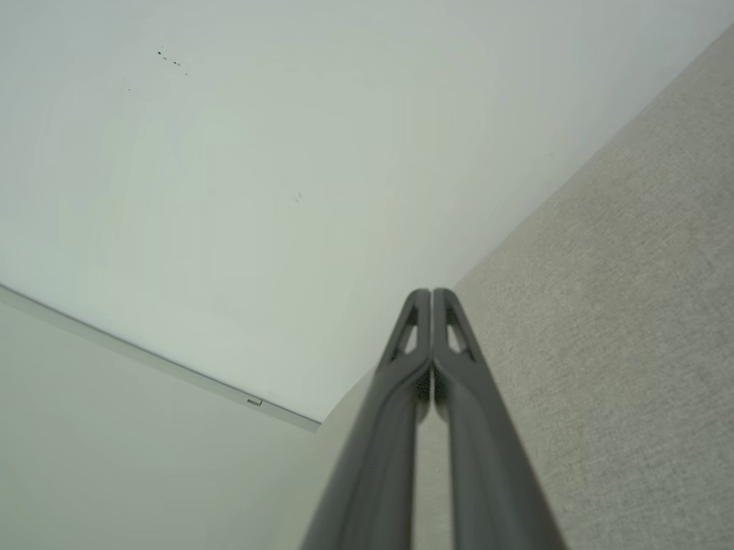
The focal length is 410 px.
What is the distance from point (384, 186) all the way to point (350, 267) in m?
0.191

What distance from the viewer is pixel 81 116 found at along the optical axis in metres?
0.727

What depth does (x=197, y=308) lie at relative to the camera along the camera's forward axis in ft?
3.153

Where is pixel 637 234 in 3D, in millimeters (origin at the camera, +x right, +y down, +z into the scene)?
(187, -28, 256)

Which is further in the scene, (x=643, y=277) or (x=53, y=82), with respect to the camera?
(x=53, y=82)

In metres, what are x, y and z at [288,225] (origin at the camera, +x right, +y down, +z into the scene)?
(-0.140, -0.091, 0.768)

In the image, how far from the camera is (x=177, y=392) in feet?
3.525

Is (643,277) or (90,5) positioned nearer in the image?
(643,277)

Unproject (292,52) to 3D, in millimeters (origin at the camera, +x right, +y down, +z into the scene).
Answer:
(-104, -315, 588)

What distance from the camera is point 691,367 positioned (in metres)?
0.178

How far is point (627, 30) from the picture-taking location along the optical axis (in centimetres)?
46.1

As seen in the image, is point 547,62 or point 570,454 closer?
point 570,454

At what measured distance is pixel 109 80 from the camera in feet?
2.218

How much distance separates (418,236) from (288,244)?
0.251m

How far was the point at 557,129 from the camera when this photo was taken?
1.803 ft

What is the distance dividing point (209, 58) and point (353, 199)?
29.0cm

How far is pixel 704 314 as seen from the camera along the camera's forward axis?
0.184 m

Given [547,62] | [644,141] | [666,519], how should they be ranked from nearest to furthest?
[666,519] → [644,141] → [547,62]

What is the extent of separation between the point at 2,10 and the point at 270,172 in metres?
0.447

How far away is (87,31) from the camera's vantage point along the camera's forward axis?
0.637 metres

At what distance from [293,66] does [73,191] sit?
1.718 ft

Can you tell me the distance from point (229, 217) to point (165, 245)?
175 mm

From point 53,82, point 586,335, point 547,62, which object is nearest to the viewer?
point 586,335
